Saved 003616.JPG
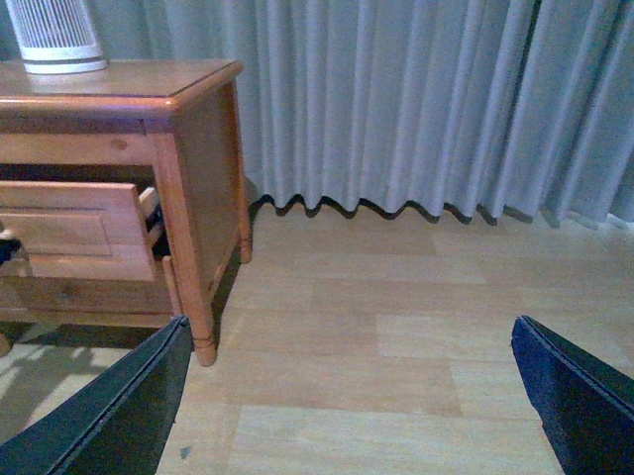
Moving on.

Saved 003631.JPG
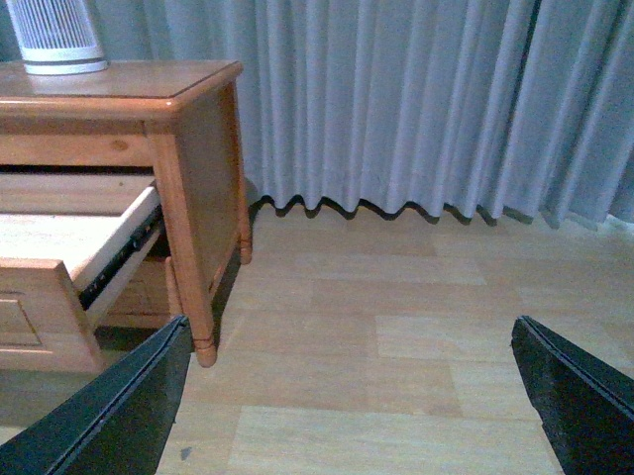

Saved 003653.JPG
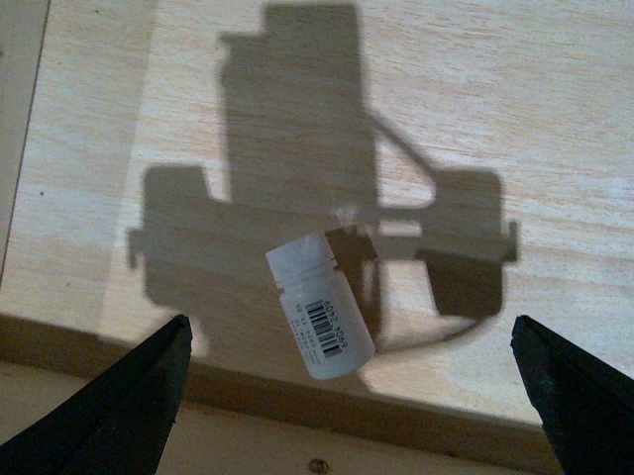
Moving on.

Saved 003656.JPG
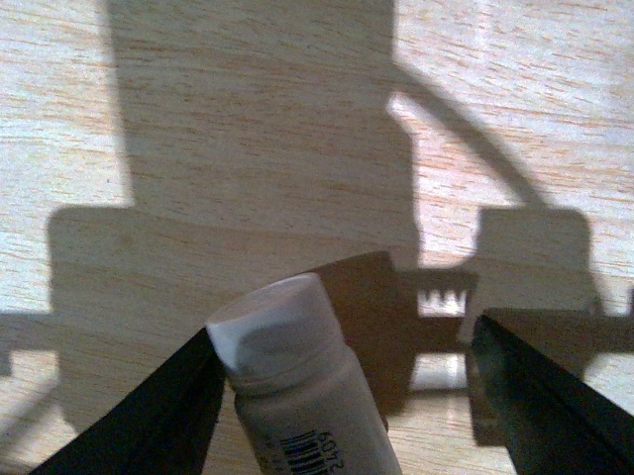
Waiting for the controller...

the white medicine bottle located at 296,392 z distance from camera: 3.1 inches
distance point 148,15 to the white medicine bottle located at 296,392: 3.7 inches
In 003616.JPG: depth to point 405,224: 49.6 inches
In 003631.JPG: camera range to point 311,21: 37.3 inches
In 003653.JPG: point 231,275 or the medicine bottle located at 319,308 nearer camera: the medicine bottle located at 319,308
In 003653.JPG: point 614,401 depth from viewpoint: 2.8 inches
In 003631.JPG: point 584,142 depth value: 43.8 inches
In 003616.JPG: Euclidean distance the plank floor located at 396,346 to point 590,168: 35.0 inches
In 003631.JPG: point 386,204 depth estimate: 49.1 inches
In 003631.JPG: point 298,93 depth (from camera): 41.9 inches
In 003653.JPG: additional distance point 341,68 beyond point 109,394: 3.4 inches
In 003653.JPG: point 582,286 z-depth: 6.2 inches
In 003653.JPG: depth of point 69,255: 7.0 inches
